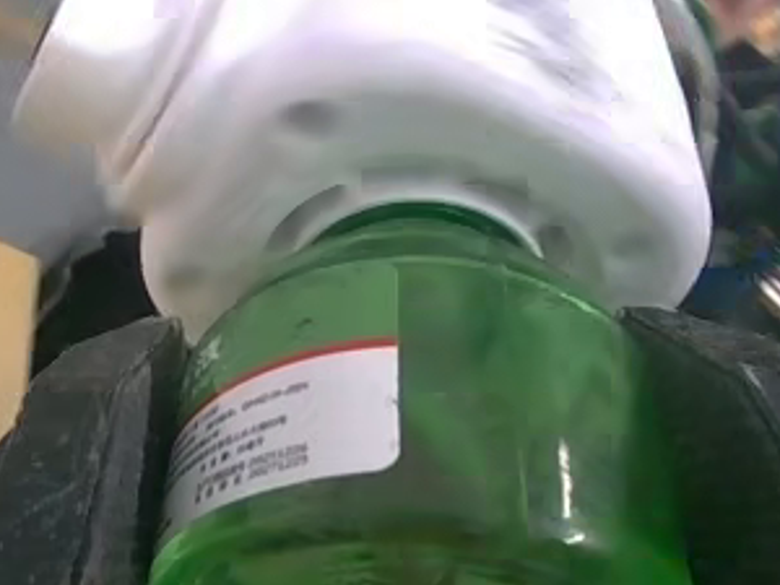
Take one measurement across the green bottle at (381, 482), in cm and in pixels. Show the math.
Physical size ~ 3.8 cm
Endpoints: (170, 482), (669, 482)
Size in pixels = 669 - 170 = 499 px
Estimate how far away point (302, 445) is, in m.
0.073
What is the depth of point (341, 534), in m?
0.069
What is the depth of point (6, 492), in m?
0.067
